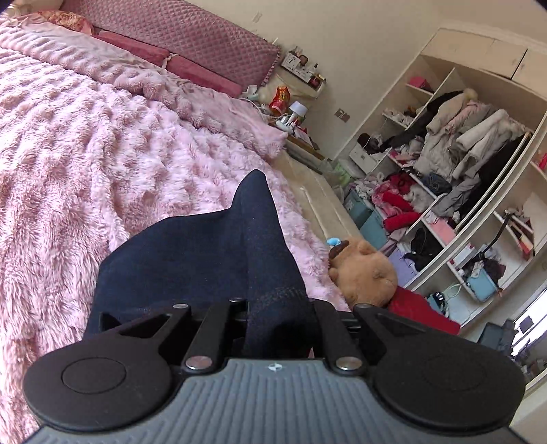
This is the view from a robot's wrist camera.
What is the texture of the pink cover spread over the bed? fluffy and tufted
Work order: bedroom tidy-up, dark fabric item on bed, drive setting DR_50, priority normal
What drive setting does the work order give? DR_50
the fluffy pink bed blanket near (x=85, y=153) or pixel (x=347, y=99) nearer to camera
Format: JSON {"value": "fluffy pink bed blanket near (x=85, y=153)"}
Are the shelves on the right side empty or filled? The shelves are filled with clothes and other items.
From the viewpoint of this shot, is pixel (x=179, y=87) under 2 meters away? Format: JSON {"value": true}
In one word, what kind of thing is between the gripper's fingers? cloth
